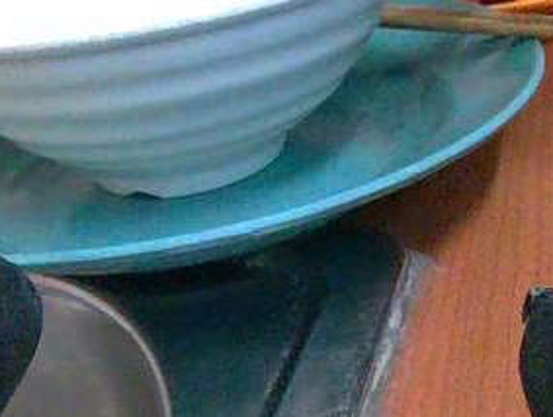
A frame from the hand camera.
The point at column 198, row 163 — depth? Answer in a sentence. -> From the lens, the point at column 198, row 163 is about 23.3 cm away.
Compute the depth of the point at column 53, row 159 in camera coordinates. Answer in a sentence. -> The point at column 53, row 159 lies at roughly 22.9 cm from the camera.
What's the distance from my viewpoint to the point at column 364, row 322? Answer in a sentence. -> The scene depth at the point at column 364, row 322 is 19.9 cm.
depth from camera for the bowl at column 165, row 59
Answer in a sentence. -> From the lens, the bowl at column 165, row 59 is about 19.0 cm away.
Do you think the point at column 534, row 331 or the point at column 110, row 40 is closer to the camera? Answer in a sentence. -> Between the point at column 534, row 331 and the point at column 110, row 40, the lens is nearest to the point at column 534, row 331.
Distance from camera to the point at column 305, row 12: does it exceed 10 cm? -> yep
Now find how far the bowl at column 165, row 59 is from the point at column 110, row 40. Answer in a sentence. -> Measured point to point, the point at column 110, row 40 and the bowl at column 165, row 59 are 1.5 cm apart.
